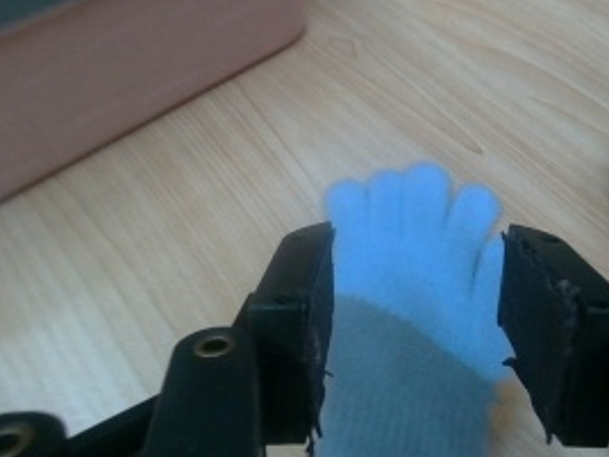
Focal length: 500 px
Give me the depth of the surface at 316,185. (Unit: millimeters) Maybe 228 millimeters.
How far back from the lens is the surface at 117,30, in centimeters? 21.2 centimeters.
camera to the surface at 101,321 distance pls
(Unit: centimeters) Estimated at 20.5 centimeters.
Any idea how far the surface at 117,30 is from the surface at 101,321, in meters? About 0.117 meters, straight-line.
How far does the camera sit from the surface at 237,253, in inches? The surface at 237,253 sits about 8.4 inches away.
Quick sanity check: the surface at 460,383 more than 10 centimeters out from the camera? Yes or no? yes
